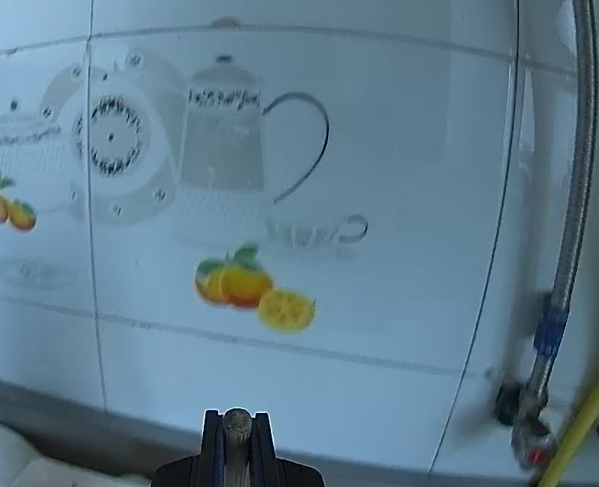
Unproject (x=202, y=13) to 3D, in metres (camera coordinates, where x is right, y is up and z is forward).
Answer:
(-0.066, 0.176, 0.321)

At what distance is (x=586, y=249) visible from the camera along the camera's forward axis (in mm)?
322

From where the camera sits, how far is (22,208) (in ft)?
1.250

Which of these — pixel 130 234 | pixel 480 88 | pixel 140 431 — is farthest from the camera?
pixel 140 431

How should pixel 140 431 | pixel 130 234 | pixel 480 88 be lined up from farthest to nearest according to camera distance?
1. pixel 140 431
2. pixel 130 234
3. pixel 480 88

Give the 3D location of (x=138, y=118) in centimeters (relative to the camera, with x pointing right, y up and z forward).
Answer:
(-12.3, 10.2, 34.8)

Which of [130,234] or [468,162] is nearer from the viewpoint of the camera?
[468,162]

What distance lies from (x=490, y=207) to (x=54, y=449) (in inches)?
19.01

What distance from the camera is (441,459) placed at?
0.389m

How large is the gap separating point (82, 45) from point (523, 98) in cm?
34.4

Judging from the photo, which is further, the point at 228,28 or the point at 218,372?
the point at 218,372

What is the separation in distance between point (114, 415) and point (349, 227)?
299mm

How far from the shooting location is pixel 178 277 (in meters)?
0.378

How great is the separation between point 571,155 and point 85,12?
15.56 inches

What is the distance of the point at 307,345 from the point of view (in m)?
0.378

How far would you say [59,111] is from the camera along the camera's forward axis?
0.354m

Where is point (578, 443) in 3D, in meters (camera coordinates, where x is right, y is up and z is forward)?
(0.262, -0.167, 0.346)

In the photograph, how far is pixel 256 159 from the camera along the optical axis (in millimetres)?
345

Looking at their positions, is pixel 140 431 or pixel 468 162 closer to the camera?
pixel 468 162

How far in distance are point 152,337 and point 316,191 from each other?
0.194m

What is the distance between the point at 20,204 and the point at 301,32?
0.289m

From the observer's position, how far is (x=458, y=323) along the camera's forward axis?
0.355 metres

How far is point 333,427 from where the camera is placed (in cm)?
39.5
